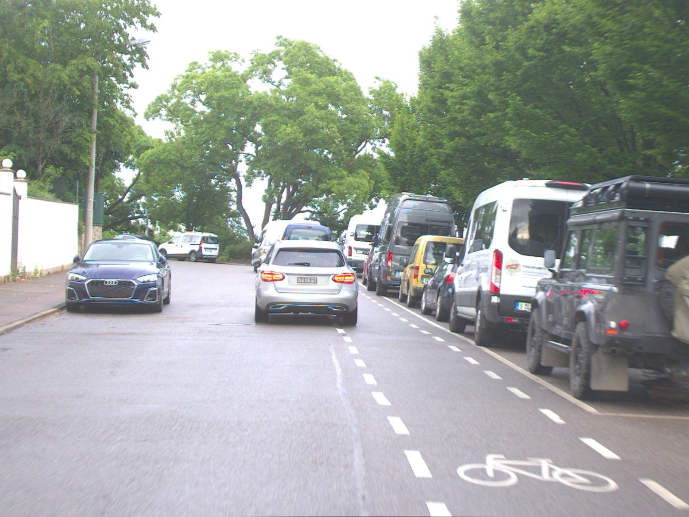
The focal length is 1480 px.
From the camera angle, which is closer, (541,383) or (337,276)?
(541,383)

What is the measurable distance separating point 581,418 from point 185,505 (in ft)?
18.9

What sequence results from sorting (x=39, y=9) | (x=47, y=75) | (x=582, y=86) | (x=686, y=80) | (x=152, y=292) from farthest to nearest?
(x=39, y=9) → (x=47, y=75) → (x=152, y=292) → (x=582, y=86) → (x=686, y=80)

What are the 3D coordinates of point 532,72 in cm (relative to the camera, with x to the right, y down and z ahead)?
(293, -288, 2292)

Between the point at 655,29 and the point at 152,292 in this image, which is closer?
the point at 655,29

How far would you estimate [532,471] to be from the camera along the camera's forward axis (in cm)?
994

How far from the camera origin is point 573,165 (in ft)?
83.9

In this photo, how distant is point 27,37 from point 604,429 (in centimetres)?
4645

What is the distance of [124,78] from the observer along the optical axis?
183 feet

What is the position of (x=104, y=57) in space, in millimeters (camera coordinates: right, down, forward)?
(-8703, -7236, 53660)

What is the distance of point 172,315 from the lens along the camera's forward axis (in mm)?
27125

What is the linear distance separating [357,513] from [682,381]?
7.49 metres

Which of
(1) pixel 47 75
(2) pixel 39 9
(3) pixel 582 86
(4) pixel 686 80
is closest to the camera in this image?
(4) pixel 686 80

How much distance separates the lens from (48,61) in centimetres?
5361

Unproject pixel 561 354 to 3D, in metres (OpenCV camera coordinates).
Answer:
(2.53, 1.11, 17.16)

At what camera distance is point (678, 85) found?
15476mm

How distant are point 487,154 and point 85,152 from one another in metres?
25.8

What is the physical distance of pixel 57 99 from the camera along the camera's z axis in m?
53.2

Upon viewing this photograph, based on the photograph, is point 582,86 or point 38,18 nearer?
point 582,86

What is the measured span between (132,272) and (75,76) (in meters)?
26.1

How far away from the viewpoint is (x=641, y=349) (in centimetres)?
1396

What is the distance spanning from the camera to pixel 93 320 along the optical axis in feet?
82.4

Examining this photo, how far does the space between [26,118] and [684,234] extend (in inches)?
1575
